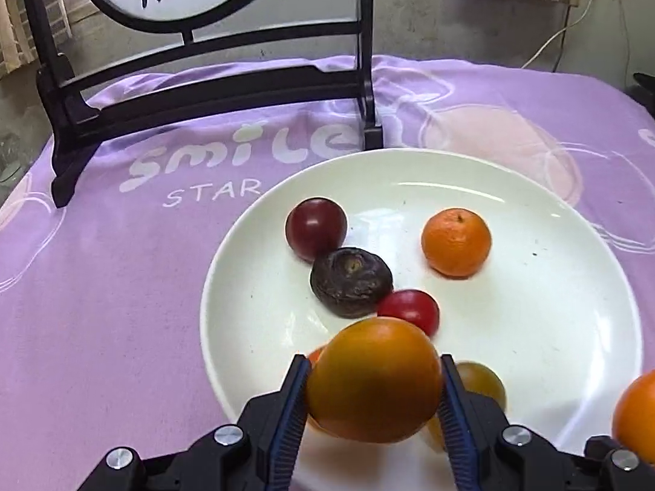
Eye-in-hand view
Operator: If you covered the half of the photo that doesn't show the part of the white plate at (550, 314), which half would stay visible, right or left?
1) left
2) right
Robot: 2
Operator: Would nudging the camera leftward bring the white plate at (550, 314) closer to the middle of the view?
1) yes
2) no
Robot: 2
